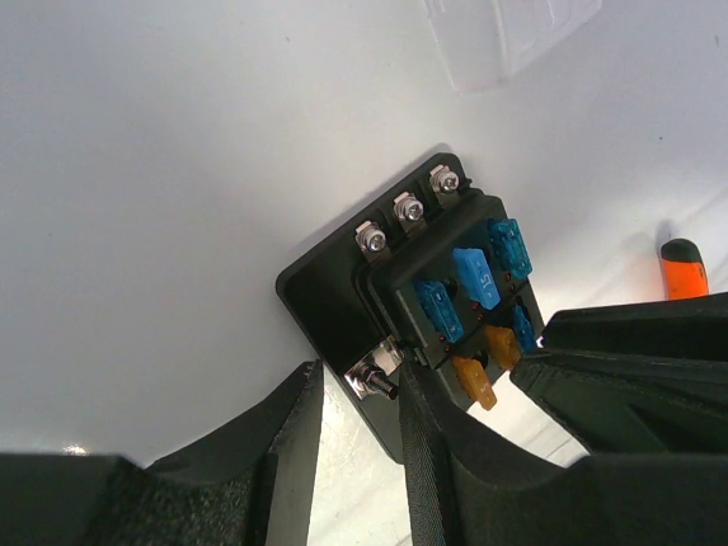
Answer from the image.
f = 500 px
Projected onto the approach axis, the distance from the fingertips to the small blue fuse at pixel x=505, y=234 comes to 1.1 in.
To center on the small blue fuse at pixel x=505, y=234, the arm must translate right.
